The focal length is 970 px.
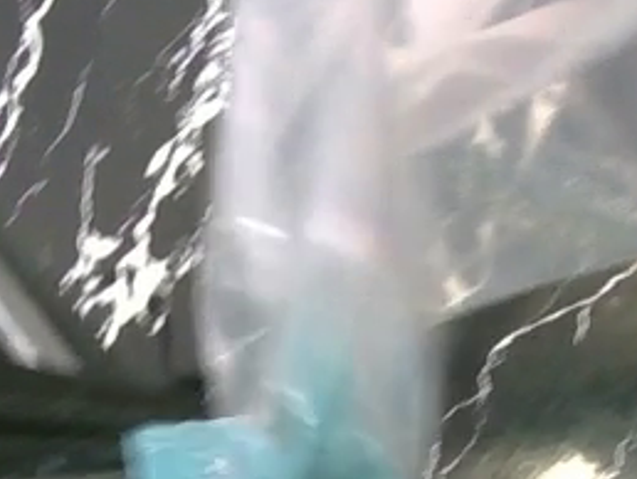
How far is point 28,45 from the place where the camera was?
1.678ft

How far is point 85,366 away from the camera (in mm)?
458

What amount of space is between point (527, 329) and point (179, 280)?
169mm

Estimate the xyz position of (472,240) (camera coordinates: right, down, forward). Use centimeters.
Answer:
(5.3, 0.1, 33.0)

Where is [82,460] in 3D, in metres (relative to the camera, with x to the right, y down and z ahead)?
(-0.035, 0.033, 0.145)

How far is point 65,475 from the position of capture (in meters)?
0.143

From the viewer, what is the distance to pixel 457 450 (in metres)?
0.327

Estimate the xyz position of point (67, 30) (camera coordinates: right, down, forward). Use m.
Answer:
(-0.118, -0.097, 0.491)

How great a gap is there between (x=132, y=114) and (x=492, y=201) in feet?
0.644

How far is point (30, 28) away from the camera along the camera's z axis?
511 millimetres

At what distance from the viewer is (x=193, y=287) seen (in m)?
0.419

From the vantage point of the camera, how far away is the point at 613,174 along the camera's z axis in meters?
0.299

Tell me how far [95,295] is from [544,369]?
232mm

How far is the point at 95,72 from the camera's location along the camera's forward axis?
0.475 m

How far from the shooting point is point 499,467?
12.43 inches
